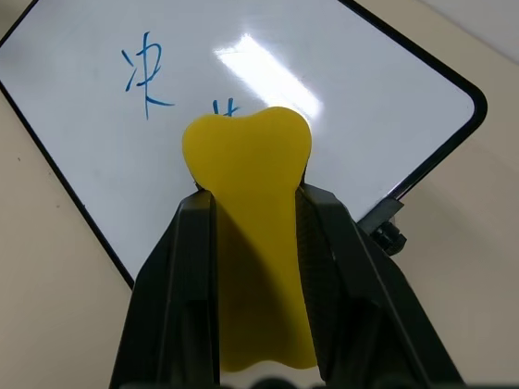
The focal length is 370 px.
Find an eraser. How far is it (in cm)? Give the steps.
Position in the image: (246, 176)
Endpoints: (245, 116), (257, 362)
Size in the image = sqrt((257 - 245)^2 + (362 - 116)^2) = 246 px
Real size: about 6.4 cm
Depth = focal length * real size / size in the image = 370 * 6.4 / 246 = 9.6 cm
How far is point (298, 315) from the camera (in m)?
0.093
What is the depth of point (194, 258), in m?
0.068
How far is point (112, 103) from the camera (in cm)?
21.4
